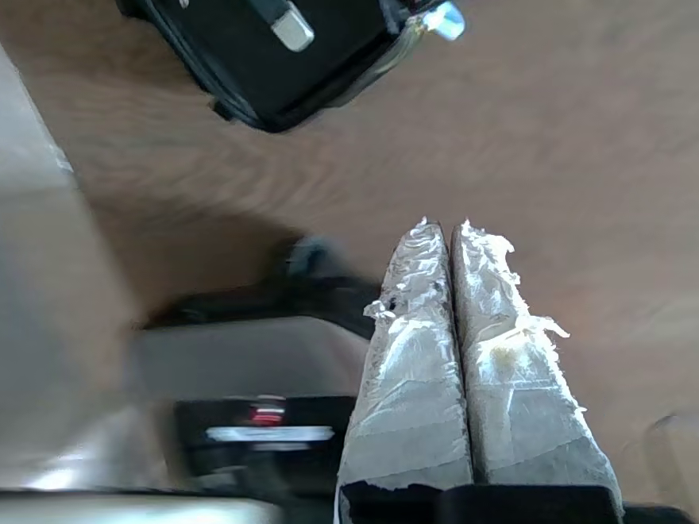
Operator: Looking at this photo, what's the depth of the spot at 581,72?
Robot: Somewhere near 52.9 cm.
Operator: When you look at this picture and think about how far things are from the camera, which would you say is nearer, the spot at 305,226 or the spot at 194,370?
Robot: It's the spot at 194,370.
Operator: What depth does the camera see the spot at 612,246 at?
Robot: The spot at 612,246 sits about 60.1 cm away.
Operator: Determine whether the spot at 24,78 or the spot at 167,437 is closer to the camera.
Robot: The spot at 167,437 is closest.
Operator: How far is the spot at 419,100 from where the picture was taken?
Robot: Around 60.1 cm.
Operator: How far are the spot at 24,78 and the spot at 194,370 from each other?
Robot: About 51.7 cm.
